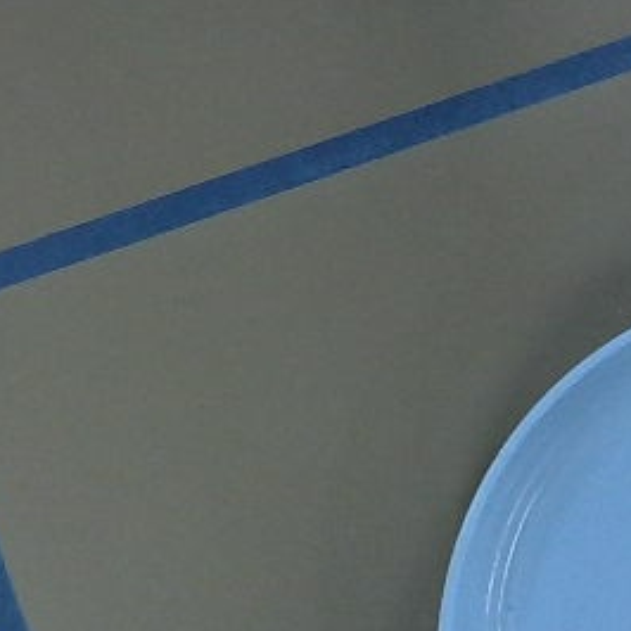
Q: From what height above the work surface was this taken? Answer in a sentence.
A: It's 309 mm up.
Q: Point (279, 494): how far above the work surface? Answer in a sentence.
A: Its height is 0 mm.
